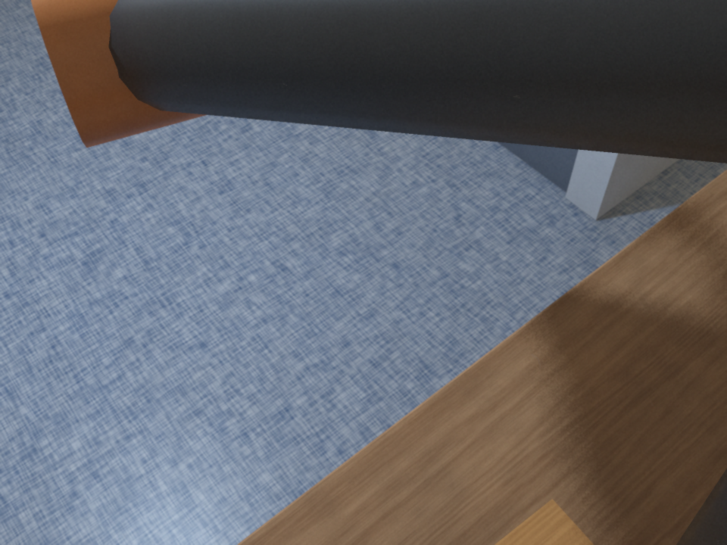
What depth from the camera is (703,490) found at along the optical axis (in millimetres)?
497

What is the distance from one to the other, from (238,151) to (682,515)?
1.51 metres

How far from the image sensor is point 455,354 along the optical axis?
1486 mm

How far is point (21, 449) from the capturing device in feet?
4.53

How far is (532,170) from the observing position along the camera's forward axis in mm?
1783

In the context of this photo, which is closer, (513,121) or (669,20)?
(669,20)

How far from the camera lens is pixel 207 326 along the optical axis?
5.035ft

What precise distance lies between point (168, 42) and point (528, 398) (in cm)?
35.3

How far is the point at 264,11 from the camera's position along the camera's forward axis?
0.25m

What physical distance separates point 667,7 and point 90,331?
1.52 meters

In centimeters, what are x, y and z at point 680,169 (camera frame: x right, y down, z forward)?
(72.5, -23.5, 177.7)

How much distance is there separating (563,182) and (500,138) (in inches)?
62.16

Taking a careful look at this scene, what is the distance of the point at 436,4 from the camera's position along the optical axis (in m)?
0.19

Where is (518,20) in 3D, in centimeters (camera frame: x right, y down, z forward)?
(3.4, -5.5, 17.0)

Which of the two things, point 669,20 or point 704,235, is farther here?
point 704,235

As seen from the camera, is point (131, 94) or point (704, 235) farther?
point (704, 235)

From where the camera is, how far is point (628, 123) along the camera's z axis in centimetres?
16.4

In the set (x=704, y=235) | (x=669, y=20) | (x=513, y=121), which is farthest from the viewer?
(x=704, y=235)

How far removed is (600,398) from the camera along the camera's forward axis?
53.8 centimetres

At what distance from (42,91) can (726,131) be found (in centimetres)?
208.7

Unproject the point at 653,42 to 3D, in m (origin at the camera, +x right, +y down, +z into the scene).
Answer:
(0.055, -0.044, 0.148)

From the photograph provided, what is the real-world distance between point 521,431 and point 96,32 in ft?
1.18

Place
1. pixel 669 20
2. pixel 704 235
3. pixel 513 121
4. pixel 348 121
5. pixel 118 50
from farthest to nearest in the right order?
pixel 704 235, pixel 118 50, pixel 348 121, pixel 513 121, pixel 669 20
